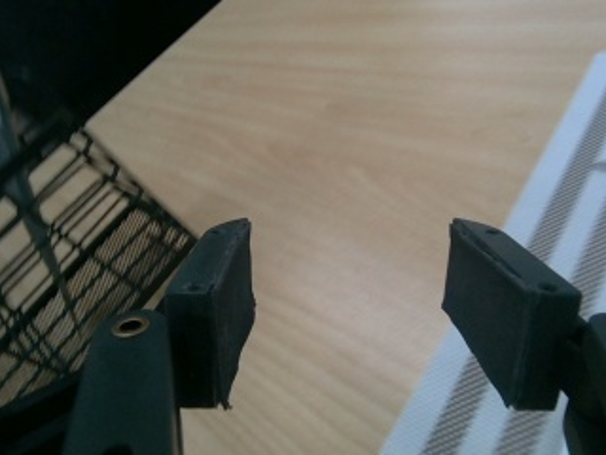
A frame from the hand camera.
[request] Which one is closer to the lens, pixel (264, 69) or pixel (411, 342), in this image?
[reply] Pixel (411, 342).
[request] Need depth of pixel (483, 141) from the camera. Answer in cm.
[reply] 25.0 cm.
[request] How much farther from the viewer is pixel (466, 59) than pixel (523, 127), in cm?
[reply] 6.0 cm.
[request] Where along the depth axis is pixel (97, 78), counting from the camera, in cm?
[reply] 117.2 cm.
